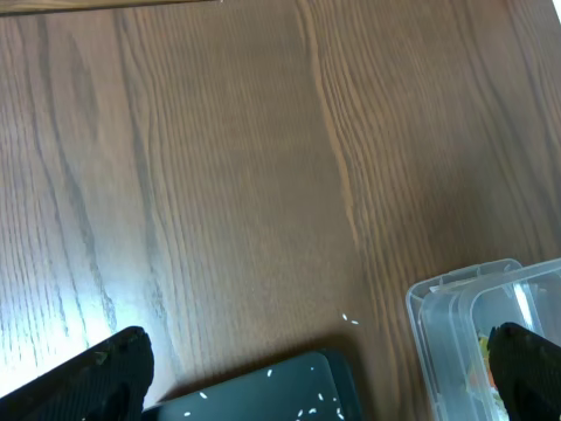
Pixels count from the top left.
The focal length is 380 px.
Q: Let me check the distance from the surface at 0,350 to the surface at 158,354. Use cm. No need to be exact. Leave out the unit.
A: 13
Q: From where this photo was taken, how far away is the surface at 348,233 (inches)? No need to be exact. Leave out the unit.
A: 15
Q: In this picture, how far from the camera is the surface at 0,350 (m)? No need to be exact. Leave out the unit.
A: 0.34
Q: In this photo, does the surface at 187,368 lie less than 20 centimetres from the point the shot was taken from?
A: Nope.
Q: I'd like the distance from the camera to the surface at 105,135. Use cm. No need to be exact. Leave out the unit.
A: 38
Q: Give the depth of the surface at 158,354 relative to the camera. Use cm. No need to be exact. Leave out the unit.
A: 35
